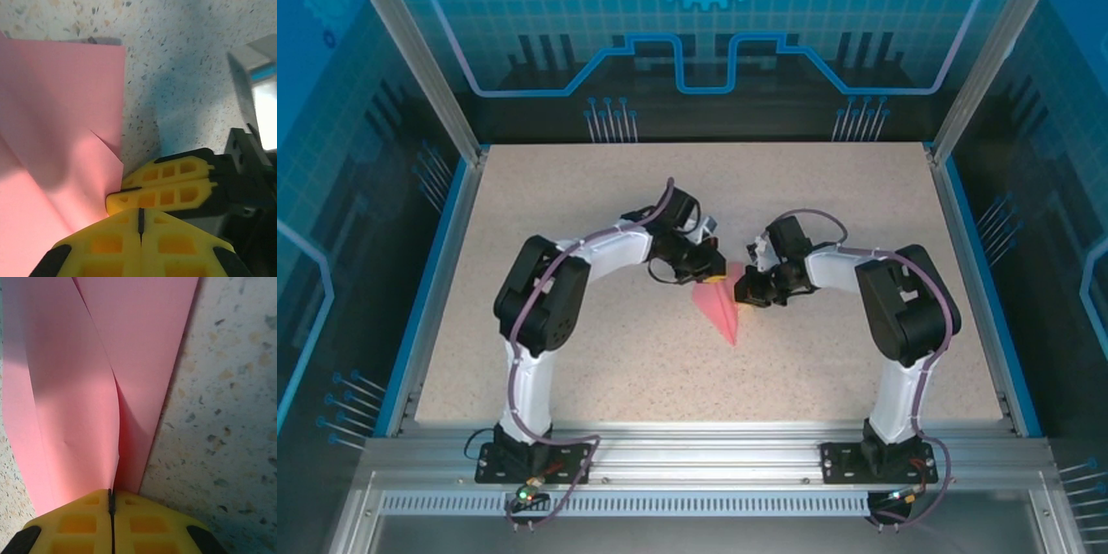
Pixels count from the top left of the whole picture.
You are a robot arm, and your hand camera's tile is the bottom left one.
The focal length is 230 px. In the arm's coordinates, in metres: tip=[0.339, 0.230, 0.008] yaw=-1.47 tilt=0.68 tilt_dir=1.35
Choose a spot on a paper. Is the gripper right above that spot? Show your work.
Paper: at (80, 392)
Spot straight below the gripper: (115, 499)
Error right in the image ~ -0.016 m
Error up in the image ~ 0.044 m
Image right, in the arm's axes = (cos(yaw), sin(yaw)) = (cos(-1.47), sin(-1.47)) = (0.101, -0.995)
Image up, in the arm's axes = (-sin(yaw), cos(yaw)) = (0.995, 0.101)
Move = error right * image right + error up * image up = -0.016 * (0.101, -0.995) + 0.044 * (0.995, 0.101) = (0.042, 0.020) m
New position = tip + move = (0.339, 0.230) + (0.042, 0.020) = (0.381, 0.250) m
Distance to move = sqrt(0.042**2 + 0.020**2) = 0.047 m
Lined up (within 0.02 m)? 0.047 >= 0.02, so no
